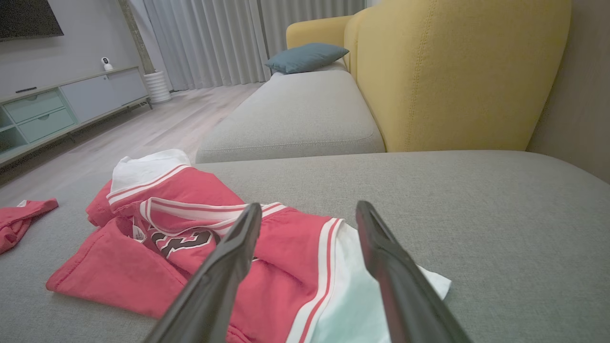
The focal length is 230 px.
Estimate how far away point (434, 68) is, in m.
0.462
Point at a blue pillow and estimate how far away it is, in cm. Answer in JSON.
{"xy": [308, 57], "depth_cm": 156.6}
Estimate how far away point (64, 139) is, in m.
2.145
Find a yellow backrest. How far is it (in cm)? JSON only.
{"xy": [456, 58], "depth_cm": 44.3}
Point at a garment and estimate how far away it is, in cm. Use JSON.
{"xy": [41, 206], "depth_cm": 40.0}
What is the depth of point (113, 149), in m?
1.784
